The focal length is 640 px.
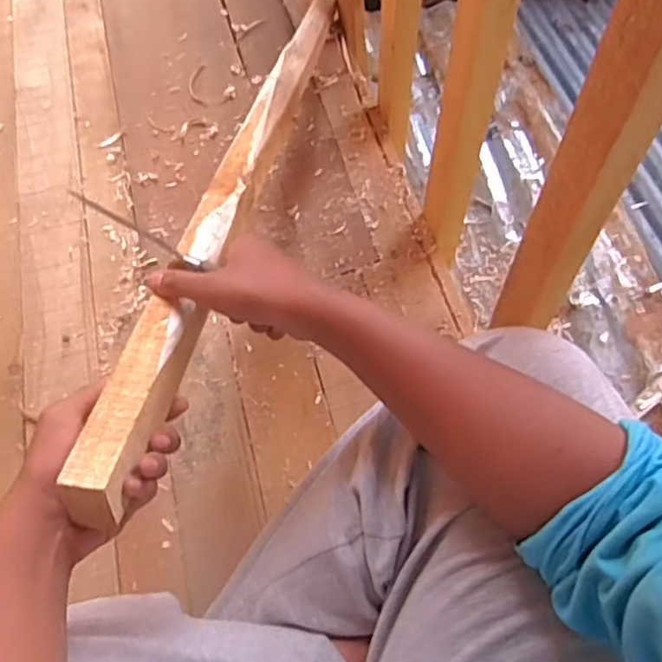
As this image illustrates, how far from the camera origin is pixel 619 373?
1.252 metres

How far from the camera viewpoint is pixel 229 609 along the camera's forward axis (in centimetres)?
54.4

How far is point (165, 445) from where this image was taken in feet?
1.518

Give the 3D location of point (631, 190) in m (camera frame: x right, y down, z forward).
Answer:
(0.667, -0.313, 1.429)

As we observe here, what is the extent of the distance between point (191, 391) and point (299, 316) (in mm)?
303

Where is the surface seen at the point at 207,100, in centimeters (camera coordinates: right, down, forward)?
(-18.0, -33.6, 92.4)

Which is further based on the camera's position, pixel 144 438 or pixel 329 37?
pixel 329 37

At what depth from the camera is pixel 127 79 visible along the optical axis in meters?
0.958

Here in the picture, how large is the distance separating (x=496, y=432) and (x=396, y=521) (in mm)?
104

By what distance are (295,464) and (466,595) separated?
283mm

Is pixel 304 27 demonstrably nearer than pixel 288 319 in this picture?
No

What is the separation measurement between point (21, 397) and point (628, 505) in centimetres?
62.4

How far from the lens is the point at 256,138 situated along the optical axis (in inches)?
26.81

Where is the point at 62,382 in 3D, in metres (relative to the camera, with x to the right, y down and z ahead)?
(-0.304, 0.058, 0.728)

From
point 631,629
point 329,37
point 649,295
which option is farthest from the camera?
point 649,295

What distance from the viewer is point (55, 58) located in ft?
3.239

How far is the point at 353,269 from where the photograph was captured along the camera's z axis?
2.603 feet

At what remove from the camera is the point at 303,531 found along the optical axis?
517 mm

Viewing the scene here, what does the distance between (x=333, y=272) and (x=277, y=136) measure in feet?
0.577

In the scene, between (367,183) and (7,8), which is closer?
(367,183)

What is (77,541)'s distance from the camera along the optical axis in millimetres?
424

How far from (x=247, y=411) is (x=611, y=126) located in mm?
467

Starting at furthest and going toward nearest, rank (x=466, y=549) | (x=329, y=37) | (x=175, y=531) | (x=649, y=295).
(x=649, y=295) → (x=329, y=37) → (x=175, y=531) → (x=466, y=549)
